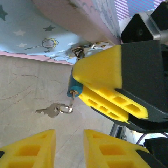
Lateral shift needed to align the end effector with the padlock @ <74, 89>?
0.4 cm to the right
Camera-to-padlock @ <74, 89> range?
11.1 cm
In the wrist cam view, is the padlock @ <74, 89> up or down from where the gripper points, and by how much?
2.0 cm up
